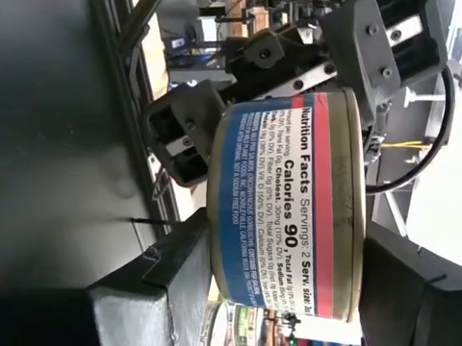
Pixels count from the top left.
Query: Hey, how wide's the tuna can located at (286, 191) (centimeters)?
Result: 4.4
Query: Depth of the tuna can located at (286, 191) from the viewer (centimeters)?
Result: 8.6
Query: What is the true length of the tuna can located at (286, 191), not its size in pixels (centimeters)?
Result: 6.7
